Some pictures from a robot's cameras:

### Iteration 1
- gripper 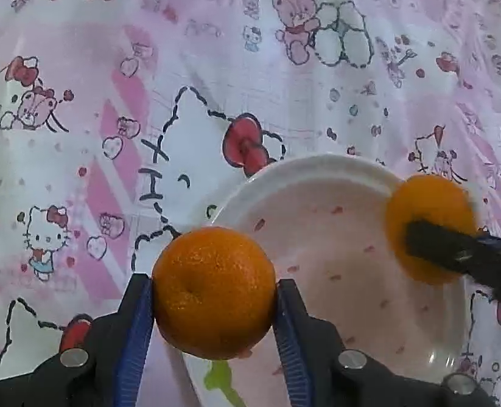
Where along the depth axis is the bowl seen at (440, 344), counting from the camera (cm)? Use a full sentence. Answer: The depth of the bowl seen at (440, 344) is 23.2 cm.
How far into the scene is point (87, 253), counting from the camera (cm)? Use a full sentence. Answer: Point (87, 253) has a depth from the camera of 17.9 cm.
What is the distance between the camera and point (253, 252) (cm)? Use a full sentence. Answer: The depth at point (253, 252) is 12.1 cm.

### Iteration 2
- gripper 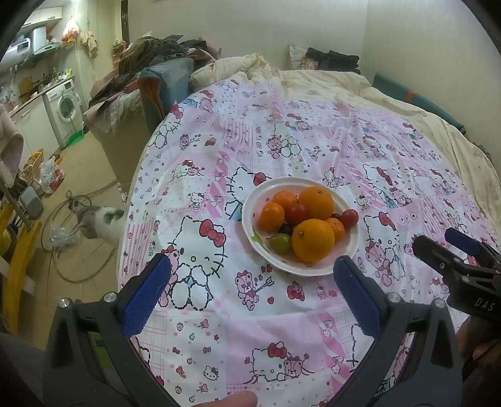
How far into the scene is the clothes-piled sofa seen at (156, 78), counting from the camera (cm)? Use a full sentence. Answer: The camera is separated from the clothes-piled sofa seen at (156, 78) by 34.5 cm.
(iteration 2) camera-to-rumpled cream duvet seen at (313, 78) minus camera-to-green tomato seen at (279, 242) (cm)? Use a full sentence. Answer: The camera's distance to the rumpled cream duvet seen at (313, 78) is greater than its distance to the green tomato seen at (279, 242) by 79.8 cm.
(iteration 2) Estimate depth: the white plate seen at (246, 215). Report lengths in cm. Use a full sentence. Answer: The z-distance from the camera to the white plate seen at (246, 215) is 29.7 cm.
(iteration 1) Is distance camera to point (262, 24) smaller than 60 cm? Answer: yes
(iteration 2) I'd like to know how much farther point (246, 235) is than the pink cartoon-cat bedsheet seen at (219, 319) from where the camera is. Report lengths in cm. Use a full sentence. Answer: The offset in depth of point (246, 235) relative to the pink cartoon-cat bedsheet seen at (219, 319) is 7.3 cm.
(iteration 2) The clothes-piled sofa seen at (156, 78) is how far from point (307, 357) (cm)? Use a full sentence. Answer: The vector from point (307, 357) to the clothes-piled sofa seen at (156, 78) has a length of 58.6 cm.
